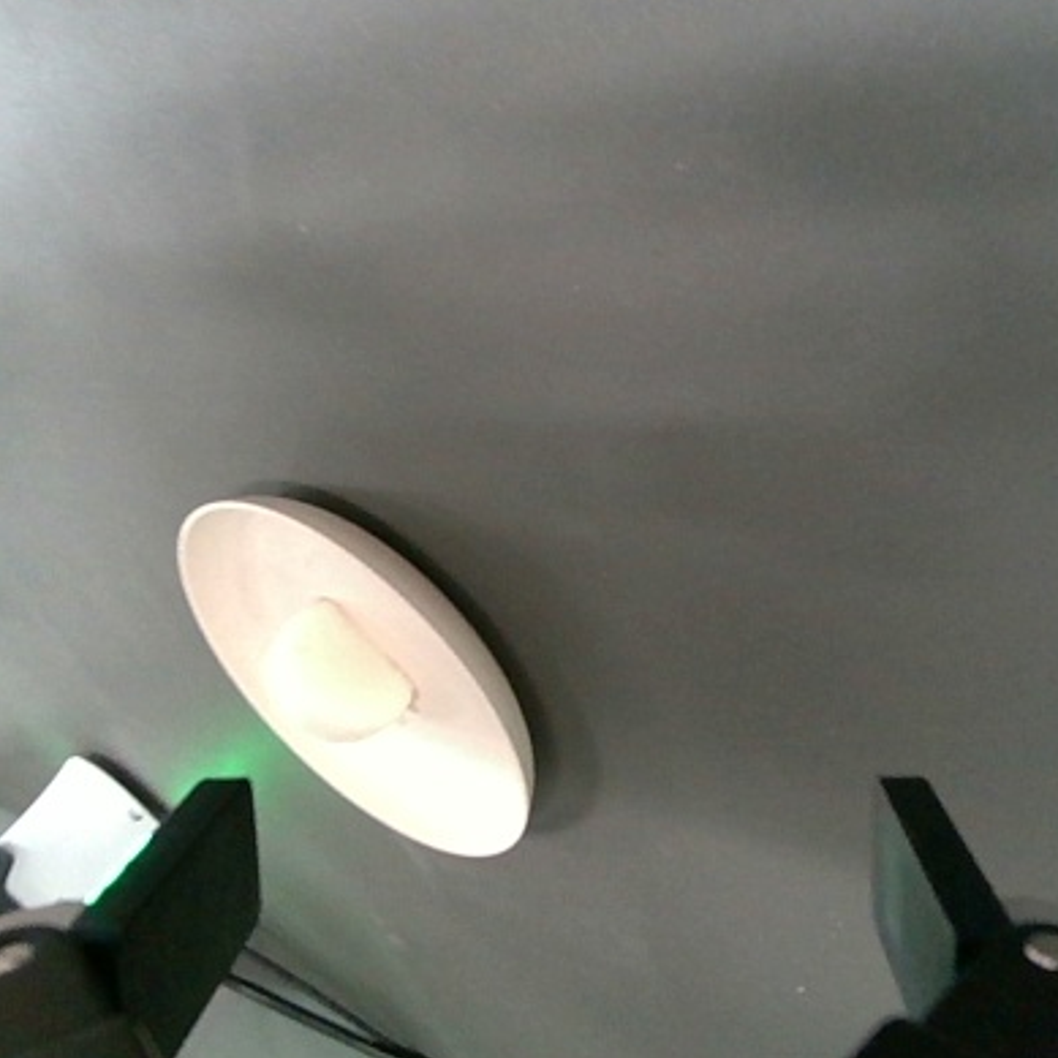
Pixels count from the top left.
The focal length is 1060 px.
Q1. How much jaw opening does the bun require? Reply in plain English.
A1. Somewhere near 6.2 cm.

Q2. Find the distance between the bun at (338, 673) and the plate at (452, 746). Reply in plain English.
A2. About 6.5 cm.

